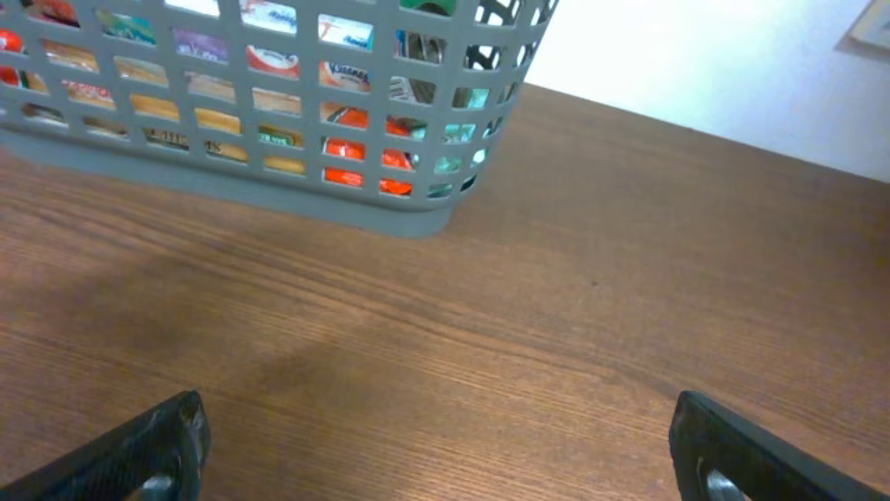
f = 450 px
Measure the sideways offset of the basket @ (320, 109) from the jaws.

Around 0.069m left.

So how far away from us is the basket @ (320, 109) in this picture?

It's 0.252m away.

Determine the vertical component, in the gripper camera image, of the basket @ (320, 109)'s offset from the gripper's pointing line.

Should be 0.038m up.

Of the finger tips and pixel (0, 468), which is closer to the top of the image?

The finger tips are closer to the top edge than pixel (0, 468).

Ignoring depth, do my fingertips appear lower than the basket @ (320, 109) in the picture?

Yes.

